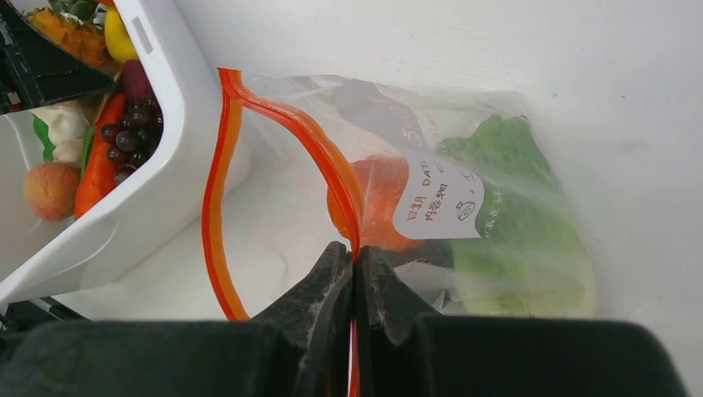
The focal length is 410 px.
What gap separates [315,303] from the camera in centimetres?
8.9

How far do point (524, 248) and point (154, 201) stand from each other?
313 millimetres

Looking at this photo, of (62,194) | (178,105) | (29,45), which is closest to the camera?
(178,105)

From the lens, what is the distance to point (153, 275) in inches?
18.88

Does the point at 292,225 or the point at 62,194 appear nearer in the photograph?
the point at 292,225

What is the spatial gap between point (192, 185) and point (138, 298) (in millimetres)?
211

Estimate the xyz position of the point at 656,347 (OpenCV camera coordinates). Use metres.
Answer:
(0.025, 0.012, 0.032)

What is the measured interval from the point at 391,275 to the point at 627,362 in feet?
0.252

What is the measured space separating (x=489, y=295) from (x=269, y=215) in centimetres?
23.2

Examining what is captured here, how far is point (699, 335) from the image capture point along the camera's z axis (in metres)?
0.292

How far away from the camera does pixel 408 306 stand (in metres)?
0.087

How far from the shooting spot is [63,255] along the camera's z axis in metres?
0.348

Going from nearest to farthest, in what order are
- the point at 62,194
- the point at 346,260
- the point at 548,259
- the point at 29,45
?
the point at 346,260, the point at 548,259, the point at 29,45, the point at 62,194

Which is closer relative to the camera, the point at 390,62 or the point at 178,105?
the point at 178,105

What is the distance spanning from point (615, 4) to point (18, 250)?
25.17 inches

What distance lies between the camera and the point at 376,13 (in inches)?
16.39

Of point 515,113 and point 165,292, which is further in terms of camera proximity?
point 165,292

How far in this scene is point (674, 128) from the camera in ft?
1.025

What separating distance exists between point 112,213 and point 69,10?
318 mm

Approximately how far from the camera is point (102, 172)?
43.2 centimetres

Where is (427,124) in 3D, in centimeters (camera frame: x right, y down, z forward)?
(7.1, -6.8, 37.5)

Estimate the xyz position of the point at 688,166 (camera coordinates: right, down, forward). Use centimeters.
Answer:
(26.2, -2.5, 30.6)

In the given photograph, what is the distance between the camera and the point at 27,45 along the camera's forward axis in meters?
0.352
